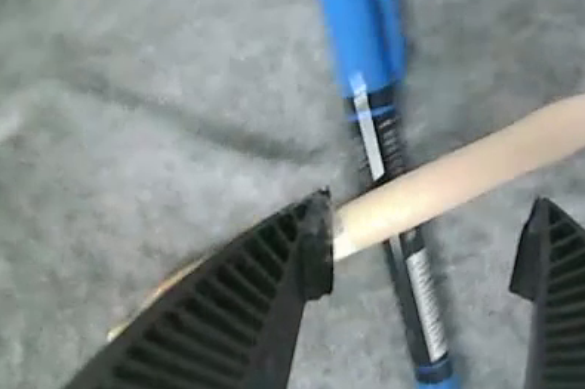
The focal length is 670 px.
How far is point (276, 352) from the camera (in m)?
0.102
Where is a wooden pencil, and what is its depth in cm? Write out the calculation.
Position in the image: (490, 156)
Endpoints: (472, 144), (492, 188)
Size in pixels = √((492 - 472)² + (188 - 144)²) = 48 px
Real size ≈ 1.0 cm
Distance from the camera = focal length × real size / size in pixels = 670 × 1.0 / 48 = 14.0 cm
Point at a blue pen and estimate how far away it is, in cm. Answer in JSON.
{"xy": [359, 27], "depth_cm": 14.8}
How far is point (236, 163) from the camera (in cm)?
16.9
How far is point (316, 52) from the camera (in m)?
0.161
